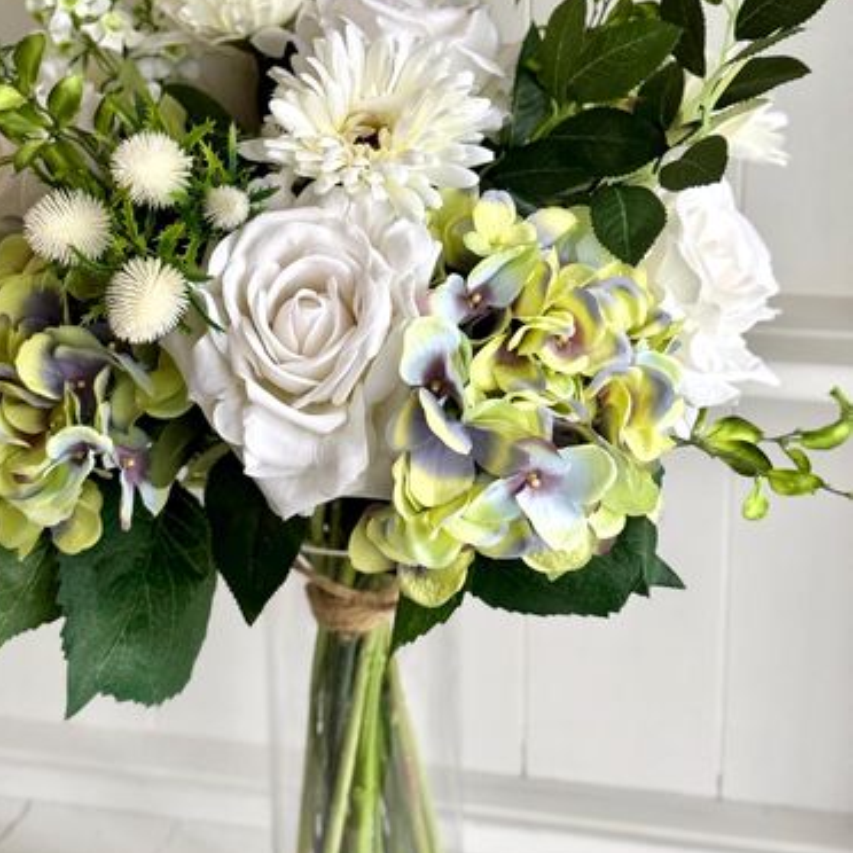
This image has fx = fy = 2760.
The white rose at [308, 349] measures 9 cm across.
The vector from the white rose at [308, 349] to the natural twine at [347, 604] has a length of 18 cm.
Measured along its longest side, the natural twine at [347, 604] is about 4 cm.
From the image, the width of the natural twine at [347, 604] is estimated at 2 cm.
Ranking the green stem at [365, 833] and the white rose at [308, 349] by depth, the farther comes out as the green stem.
